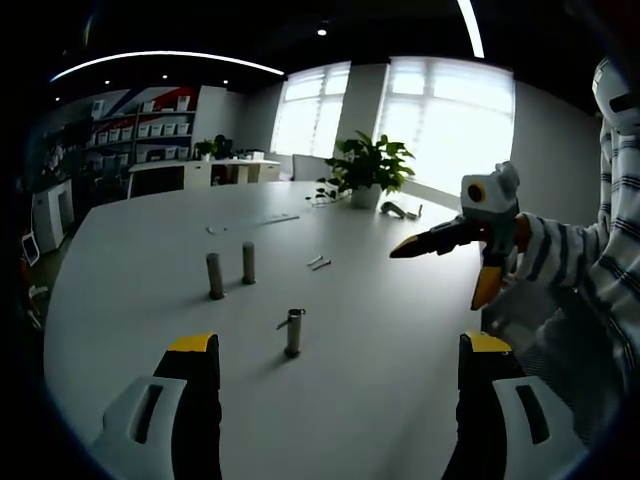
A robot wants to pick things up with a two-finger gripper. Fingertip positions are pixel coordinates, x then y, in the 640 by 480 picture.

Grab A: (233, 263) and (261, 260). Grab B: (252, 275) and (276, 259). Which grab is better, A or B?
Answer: A

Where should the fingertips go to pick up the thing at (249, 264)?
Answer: [[236, 262], [260, 262]]

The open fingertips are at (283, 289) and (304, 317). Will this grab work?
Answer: No

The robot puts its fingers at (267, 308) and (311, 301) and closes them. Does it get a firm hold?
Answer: No

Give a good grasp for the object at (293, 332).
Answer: [[267, 338], [317, 328]]

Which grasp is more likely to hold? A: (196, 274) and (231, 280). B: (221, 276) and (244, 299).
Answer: A

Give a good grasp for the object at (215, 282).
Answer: [[201, 277], [229, 274]]

